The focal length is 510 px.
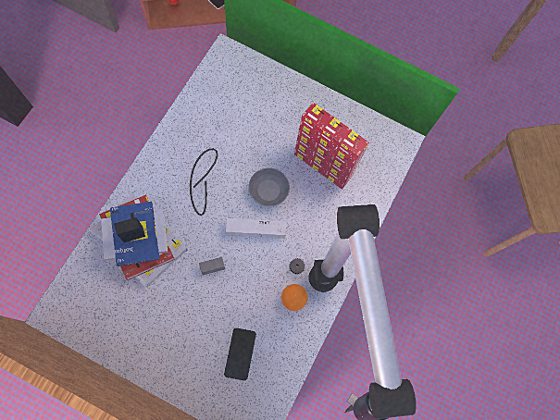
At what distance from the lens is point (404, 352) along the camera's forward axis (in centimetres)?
219.5

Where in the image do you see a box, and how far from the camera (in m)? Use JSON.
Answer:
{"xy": [329, 145], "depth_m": 1.478}

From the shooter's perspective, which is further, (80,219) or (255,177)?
(80,219)

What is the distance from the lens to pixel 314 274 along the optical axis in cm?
153.2

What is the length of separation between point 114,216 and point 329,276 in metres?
0.65

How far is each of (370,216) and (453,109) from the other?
1.78 m

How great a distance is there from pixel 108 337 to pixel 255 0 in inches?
44.63

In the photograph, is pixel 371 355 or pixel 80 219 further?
pixel 80 219

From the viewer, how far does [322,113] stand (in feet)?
4.74

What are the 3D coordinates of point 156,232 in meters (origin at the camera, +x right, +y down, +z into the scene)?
(-0.362, 0.067, 1.508)

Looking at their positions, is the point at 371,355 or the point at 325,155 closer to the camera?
the point at 371,355

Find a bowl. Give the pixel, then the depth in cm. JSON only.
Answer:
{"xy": [268, 187], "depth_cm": 164.4}

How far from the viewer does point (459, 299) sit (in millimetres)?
2284

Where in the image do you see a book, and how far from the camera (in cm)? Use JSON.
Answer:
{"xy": [140, 245], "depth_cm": 148.1}

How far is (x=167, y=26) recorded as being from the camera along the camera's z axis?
103.23 inches

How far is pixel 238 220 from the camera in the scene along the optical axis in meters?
1.56

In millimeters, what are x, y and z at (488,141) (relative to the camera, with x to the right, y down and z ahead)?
(1037, -343, 2543)

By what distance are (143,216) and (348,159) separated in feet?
2.03

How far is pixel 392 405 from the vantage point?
95.1 cm

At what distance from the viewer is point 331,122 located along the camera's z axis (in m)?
1.44
